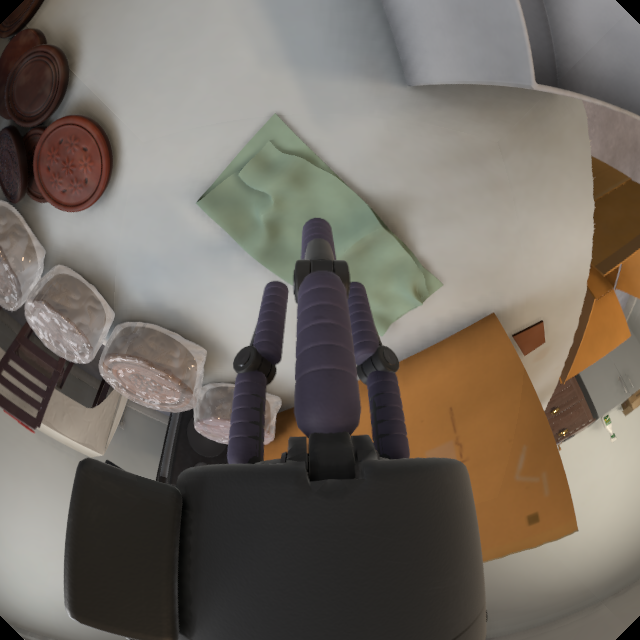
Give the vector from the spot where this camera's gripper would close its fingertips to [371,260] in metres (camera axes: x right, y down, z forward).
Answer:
(0.043, -0.030, 0.072)

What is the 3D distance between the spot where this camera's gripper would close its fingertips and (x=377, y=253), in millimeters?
87

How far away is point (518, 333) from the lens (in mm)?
285

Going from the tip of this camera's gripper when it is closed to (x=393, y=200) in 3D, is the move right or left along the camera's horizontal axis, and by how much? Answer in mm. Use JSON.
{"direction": "right", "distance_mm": 54}

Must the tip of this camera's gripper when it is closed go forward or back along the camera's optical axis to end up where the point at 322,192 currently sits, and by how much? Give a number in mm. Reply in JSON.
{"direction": "forward", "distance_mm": 31}

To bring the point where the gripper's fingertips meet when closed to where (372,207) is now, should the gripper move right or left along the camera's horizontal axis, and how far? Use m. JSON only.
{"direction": "right", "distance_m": 0.039}

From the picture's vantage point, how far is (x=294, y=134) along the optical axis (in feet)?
0.434

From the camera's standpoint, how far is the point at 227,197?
0.155 m

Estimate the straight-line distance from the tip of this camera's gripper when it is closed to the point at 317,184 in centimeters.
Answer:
7.6

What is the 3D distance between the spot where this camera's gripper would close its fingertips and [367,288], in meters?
0.102

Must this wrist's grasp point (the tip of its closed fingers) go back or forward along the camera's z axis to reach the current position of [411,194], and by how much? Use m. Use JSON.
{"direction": "forward", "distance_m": 0.035}

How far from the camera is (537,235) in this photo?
0.595ft

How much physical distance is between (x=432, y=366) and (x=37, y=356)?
1848 mm

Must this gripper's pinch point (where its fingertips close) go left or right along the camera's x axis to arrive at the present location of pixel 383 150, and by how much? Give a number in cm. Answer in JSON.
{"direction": "right", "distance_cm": 4.3}

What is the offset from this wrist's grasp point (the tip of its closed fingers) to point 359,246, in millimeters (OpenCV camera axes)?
(30, -35, 50)

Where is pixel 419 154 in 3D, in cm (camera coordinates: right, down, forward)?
(6.6, -11.0, 14.2)

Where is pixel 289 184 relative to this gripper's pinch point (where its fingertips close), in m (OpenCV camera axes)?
(-0.017, -0.068, 0.019)

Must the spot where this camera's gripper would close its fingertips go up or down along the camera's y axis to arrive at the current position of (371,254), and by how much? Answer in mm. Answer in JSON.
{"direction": "up", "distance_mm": 34}

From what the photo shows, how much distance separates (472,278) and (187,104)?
0.894 feet

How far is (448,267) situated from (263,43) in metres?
0.223
